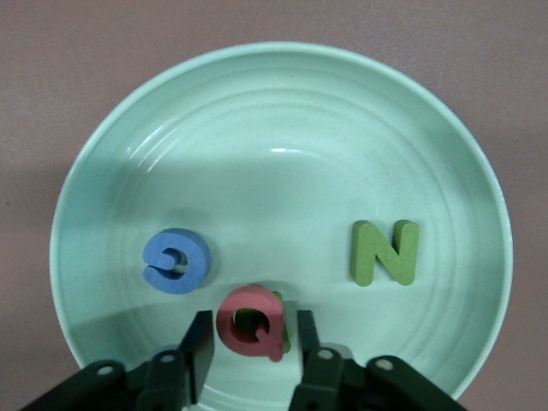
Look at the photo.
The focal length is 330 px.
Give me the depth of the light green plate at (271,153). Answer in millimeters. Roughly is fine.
152 mm.
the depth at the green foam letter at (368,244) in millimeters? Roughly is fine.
154 mm.
